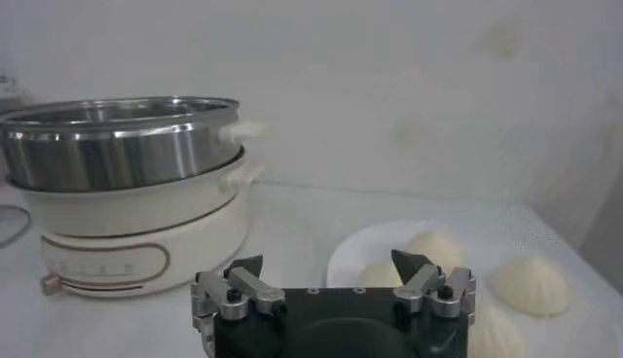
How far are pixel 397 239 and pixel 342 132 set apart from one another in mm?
272

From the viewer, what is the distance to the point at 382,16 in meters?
0.600

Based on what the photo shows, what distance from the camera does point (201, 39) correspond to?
705mm

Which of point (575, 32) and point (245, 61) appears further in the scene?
point (245, 61)

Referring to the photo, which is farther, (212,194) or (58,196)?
(212,194)

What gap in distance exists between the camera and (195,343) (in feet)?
1.083

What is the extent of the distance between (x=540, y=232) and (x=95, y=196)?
2.324ft

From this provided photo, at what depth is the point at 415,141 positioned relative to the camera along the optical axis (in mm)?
662

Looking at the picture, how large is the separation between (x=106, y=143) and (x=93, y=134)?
0.012 meters

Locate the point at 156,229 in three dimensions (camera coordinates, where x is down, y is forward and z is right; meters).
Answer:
(0.047, 0.341, -0.168)

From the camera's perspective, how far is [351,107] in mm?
668

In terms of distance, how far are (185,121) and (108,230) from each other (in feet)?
0.442

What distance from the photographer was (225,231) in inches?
16.04

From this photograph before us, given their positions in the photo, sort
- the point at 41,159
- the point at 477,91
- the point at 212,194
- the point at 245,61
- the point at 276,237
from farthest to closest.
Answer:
the point at 245,61 → the point at 477,91 → the point at 276,237 → the point at 212,194 → the point at 41,159

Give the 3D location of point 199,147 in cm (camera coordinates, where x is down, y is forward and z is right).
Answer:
(-4.0, 34.2, -12.2)

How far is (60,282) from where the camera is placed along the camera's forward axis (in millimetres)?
363

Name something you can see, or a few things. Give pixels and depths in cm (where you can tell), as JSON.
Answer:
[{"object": "steamer", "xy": [127, 146], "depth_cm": 29.6}, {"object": "baozi", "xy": [531, 281]}]

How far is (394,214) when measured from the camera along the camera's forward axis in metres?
0.658
